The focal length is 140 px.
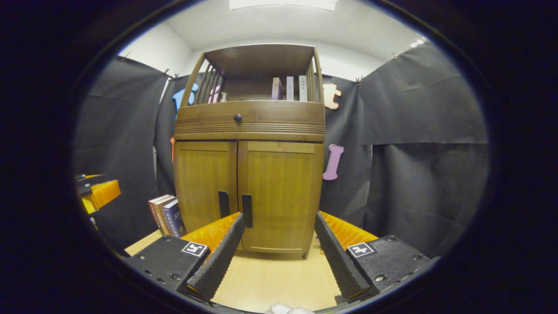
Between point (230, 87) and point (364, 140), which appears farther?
point (364, 140)

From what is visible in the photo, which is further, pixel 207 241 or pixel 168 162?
pixel 168 162

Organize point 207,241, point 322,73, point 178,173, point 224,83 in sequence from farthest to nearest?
point 322,73, point 224,83, point 178,173, point 207,241

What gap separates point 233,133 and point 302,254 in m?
0.60

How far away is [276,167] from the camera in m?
0.39

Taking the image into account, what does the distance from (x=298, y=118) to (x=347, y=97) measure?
0.95m

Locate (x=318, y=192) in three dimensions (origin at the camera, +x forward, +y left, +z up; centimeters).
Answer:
(39.9, -11.7, -10.8)

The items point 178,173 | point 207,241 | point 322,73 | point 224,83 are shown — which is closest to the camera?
point 207,241

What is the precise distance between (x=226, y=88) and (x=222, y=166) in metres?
0.60

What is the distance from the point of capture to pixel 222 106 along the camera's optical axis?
37.3 centimetres

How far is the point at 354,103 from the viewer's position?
39.62 inches

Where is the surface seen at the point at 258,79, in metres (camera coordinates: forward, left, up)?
(0.690, 0.125, 0.540)

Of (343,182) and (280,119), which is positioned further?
(343,182)

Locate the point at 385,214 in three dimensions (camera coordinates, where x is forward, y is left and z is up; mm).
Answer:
(686, -721, -420)

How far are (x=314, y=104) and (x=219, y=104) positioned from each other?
0.966 ft

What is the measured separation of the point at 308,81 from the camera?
570 mm

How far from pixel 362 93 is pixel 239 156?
4.158 feet

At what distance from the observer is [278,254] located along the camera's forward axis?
0.47 meters

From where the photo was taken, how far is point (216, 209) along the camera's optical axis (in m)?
0.39

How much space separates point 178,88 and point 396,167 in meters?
1.66

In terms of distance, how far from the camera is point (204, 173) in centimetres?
37.9

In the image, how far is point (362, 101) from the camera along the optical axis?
3.278ft

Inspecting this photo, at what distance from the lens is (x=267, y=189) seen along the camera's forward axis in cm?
39.2
